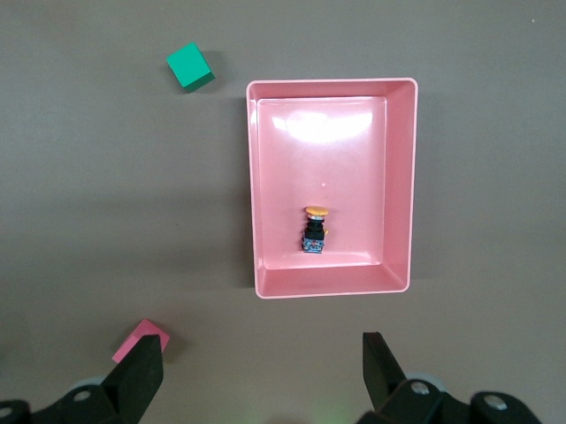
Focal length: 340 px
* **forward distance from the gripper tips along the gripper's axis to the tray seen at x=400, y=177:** 38.9 centimetres
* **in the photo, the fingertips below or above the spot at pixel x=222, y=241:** below
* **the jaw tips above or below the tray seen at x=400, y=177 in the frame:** below
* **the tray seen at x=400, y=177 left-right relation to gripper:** right
